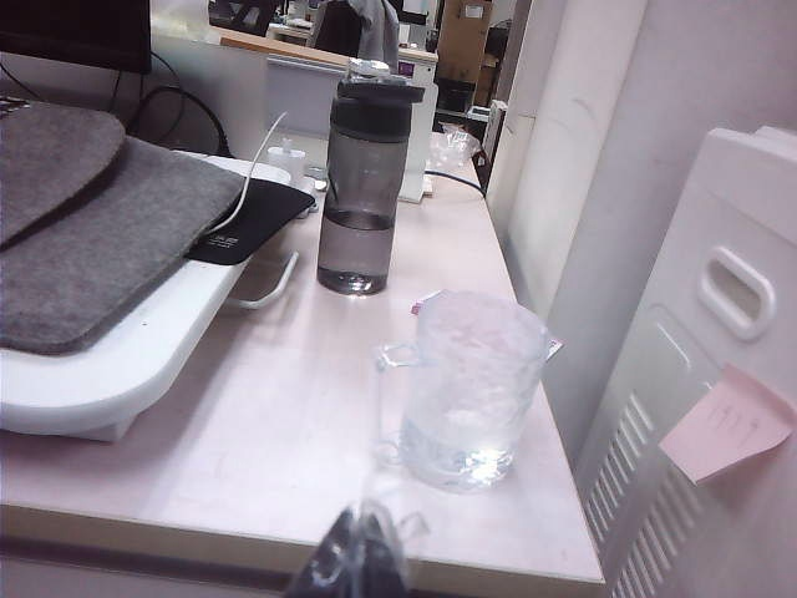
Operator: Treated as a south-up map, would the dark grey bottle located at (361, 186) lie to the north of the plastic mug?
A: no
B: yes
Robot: A
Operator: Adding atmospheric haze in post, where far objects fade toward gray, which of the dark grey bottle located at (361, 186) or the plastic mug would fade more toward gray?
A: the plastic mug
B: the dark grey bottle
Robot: B
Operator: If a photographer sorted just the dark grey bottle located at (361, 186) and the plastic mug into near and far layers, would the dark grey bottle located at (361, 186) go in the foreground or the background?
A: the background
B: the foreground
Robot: A
